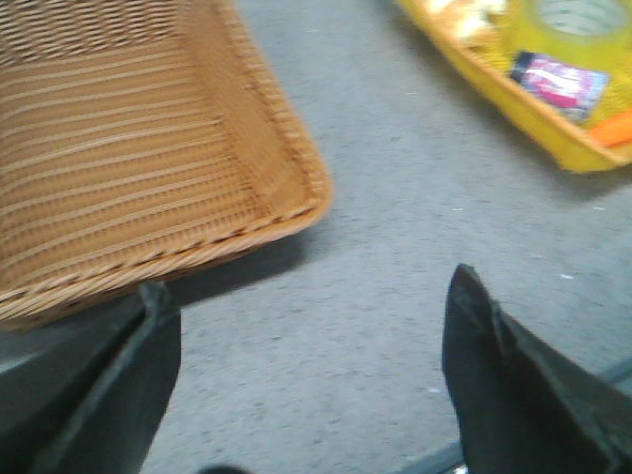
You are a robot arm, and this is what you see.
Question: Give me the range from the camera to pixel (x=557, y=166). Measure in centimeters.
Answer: Roughly 45.0 centimeters.

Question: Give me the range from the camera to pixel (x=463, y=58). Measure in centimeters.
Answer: Roughly 45.6 centimeters.

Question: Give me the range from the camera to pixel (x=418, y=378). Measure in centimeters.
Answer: Roughly 32.6 centimeters.

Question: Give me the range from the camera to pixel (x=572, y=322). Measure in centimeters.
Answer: Roughly 35.6 centimeters.

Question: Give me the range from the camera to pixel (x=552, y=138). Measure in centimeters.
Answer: Roughly 41.1 centimeters.

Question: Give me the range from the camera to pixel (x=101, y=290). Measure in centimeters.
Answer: Roughly 28.3 centimeters.

